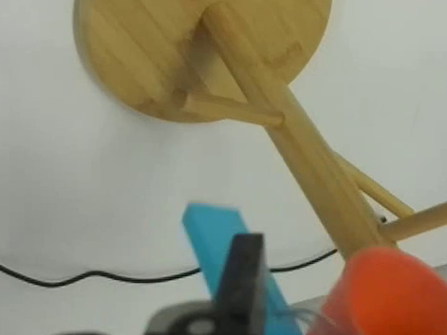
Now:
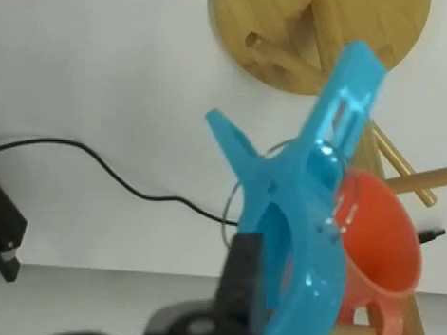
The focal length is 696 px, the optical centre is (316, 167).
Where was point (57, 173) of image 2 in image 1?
out of view
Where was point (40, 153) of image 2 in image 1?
out of view
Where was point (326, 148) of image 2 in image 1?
moved
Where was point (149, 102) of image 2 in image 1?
[32, 178]
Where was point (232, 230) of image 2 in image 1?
[162, 286]
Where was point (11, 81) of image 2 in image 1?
out of view
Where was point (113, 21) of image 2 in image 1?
out of view
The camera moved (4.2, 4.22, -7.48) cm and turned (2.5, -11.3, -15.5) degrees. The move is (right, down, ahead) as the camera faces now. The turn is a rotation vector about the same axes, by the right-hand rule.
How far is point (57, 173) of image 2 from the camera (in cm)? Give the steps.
Match in image 1: out of view, so can't triangulate
Depth ≈ 60.1 cm
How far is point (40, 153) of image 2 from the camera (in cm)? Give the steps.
Match in image 1: out of view, so can't triangulate
Depth ≈ 58.5 cm
